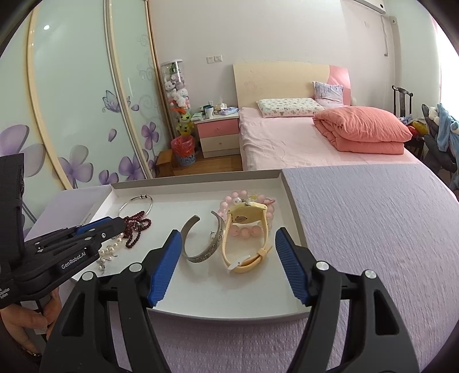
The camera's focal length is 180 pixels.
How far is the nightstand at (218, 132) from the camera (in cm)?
201.4
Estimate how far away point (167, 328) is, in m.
0.13
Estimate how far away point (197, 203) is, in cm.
27.3
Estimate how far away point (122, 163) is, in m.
1.20
